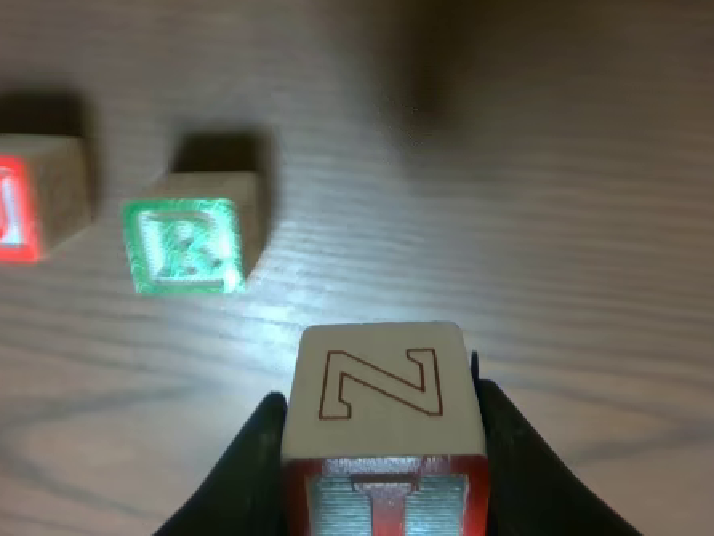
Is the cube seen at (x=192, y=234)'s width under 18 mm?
No.
